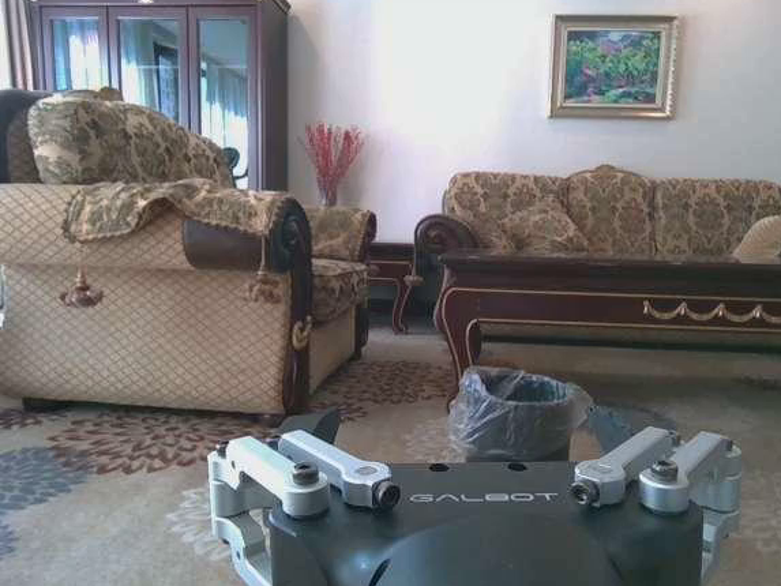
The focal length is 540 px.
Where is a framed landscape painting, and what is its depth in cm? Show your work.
Pixel: (612, 67)
Endpoints: (550, 64), (674, 67)
Size in pixels = √((674 - 550)² + (67 - 64)²) = 124 px
True size ≈ 79.2 cm
Depth = focal length · true size / size in pixels = 540 · 79.2 / 124 = 344.9 cm
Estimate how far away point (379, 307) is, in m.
3.66
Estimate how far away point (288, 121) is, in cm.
369.5
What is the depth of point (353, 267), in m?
1.98
